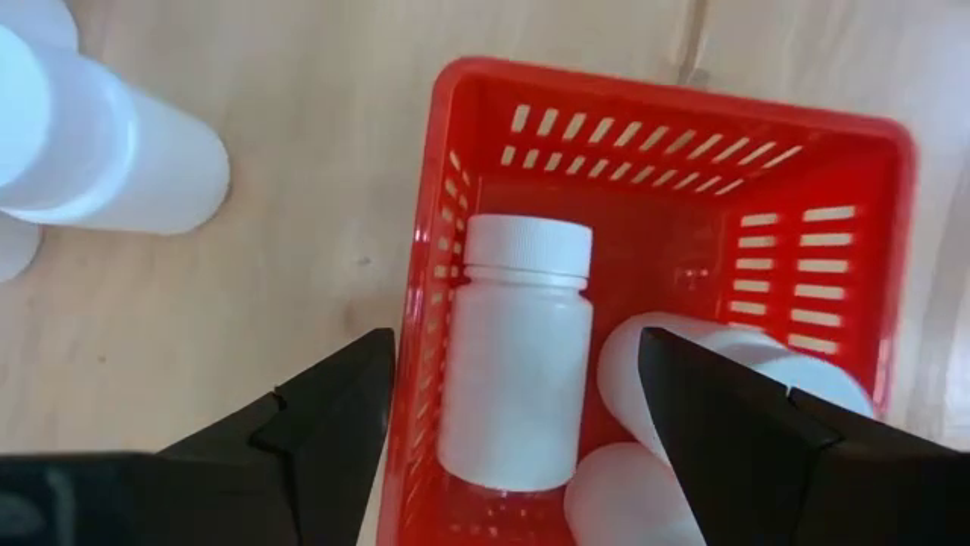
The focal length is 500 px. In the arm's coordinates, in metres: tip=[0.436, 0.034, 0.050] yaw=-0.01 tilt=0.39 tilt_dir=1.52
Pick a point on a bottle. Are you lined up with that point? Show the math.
Bottle: at (520, 313)
Where the gripper would land: (522, 343)
Error right in the image ≈ 0.000 m
Error up in the image ≈ 0.008 m
Image right, in the arm's axes = (cos(yaw), sin(yaw)) = (cos(-0.01), sin(-0.01)) = (1.000, -0.010)
Image up, in the arm's axes = (-sin(yaw), cos(yaw)) = (0.010, 1.000)
Move = error right × image right + error up × image up = 0.000 × (1.000, -0.010) + 0.008 × (0.010, 1.000) = (0.000, 0.008) m
Goal = tip + move = (0.436, 0.034) + (0.000, 0.008) = (0.436, 0.042) m
Length of the move = √(0.000² + 0.008²) = 0.008 m
Lined up (within 0.02 m)? 0.008 < 0.02, so yes
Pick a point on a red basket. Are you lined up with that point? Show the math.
Red basket: at (738, 196)
Where the gripper would land: (522, 343)
Error right in the image ≈ 0.075 m
Error up in the image ≈ 0.044 m
Image right, in the arm's axes = (cos(yaw), sin(yaw)) = (cos(-0.01), sin(-0.01)) = (1.000, -0.010)
Image up, in the arm's axes = (-sin(yaw), cos(yaw)) = (0.010, 1.000)
Move = error right × image right + error up × image up = 0.075 × (1.000, -0.010) + 0.044 × (0.010, 1.000) = (0.075, 0.043) m
Goal = tip + move = (0.436, 0.034) + (0.075, 0.043) = (0.511, 0.077) m
Length of the move = √(0.075² + 0.043²) = 0.086 m
Lined up (within 0.02 m)? 0.086 ≥ 0.02, so no
